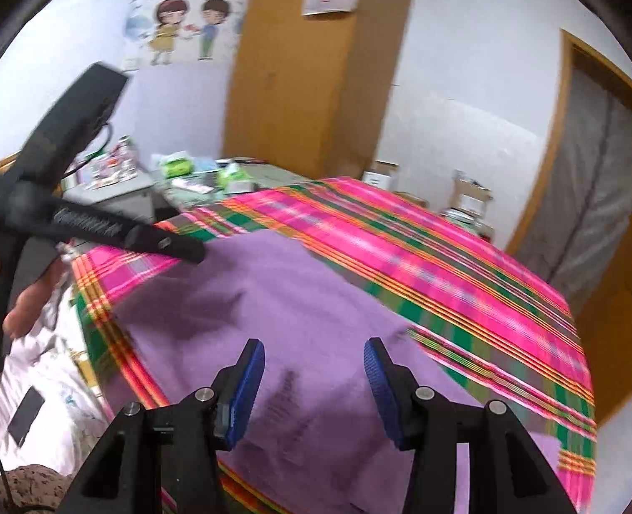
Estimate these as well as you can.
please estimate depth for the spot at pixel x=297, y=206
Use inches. 19.8 in
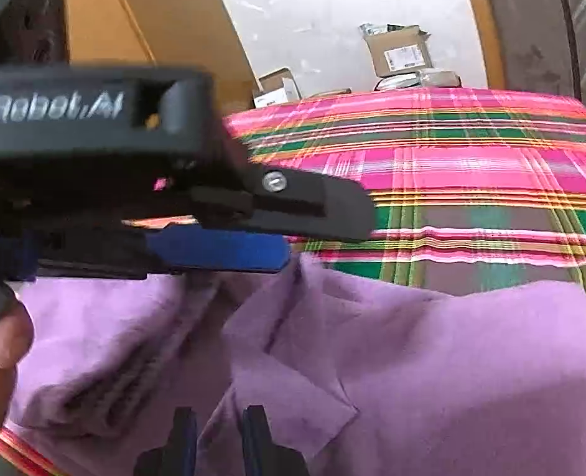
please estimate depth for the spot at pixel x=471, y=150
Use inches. 15.0 in
